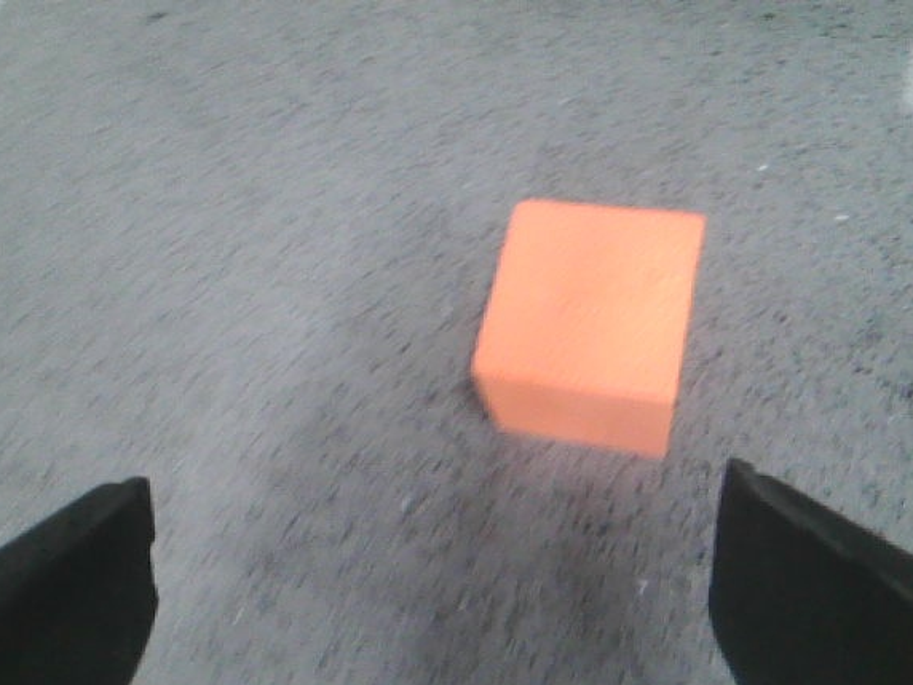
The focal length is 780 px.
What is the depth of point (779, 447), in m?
0.266
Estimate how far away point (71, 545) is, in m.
0.078
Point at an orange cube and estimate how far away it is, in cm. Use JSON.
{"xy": [578, 358], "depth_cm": 23.0}
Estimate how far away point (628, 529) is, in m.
0.268
